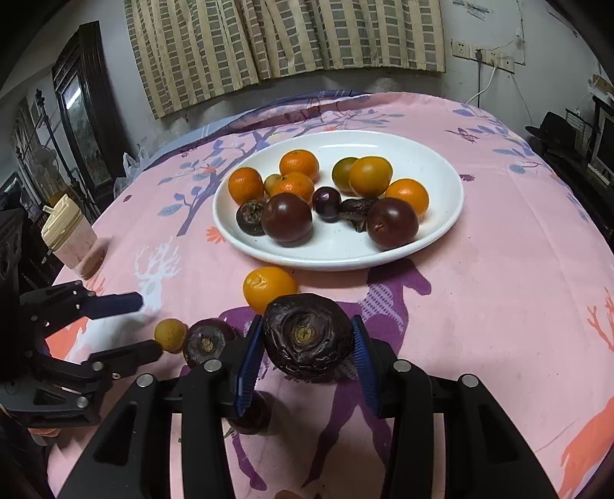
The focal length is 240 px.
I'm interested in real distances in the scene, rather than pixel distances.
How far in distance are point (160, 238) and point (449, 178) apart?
346mm

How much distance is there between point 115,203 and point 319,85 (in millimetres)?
920

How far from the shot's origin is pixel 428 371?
0.12 metres

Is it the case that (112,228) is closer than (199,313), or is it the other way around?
(199,313)

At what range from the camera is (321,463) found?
96 mm

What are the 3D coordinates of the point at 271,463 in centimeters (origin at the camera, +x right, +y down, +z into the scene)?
(-2.2, 11.7, 9.9)

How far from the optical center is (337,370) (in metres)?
0.13

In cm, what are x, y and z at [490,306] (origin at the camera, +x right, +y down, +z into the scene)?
(13.2, 3.3, 13.2)

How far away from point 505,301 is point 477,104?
3.607 feet

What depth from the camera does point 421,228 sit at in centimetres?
18.5

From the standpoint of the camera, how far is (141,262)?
0.788 feet

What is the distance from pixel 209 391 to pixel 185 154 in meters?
0.57

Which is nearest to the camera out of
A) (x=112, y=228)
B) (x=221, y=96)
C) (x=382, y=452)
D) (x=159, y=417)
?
(x=159, y=417)

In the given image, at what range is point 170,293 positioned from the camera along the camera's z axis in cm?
19.8

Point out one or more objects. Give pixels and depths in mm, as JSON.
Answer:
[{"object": "dark wrinkled fruit", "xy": [307, 338], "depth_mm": 105}, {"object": "white plate", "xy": [433, 172], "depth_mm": 229}, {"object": "small yellow-green fruit", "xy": [170, 335], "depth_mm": 148}]

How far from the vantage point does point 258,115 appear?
0.46m

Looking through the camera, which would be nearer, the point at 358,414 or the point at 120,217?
the point at 358,414

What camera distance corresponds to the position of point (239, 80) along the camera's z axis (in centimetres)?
73.6
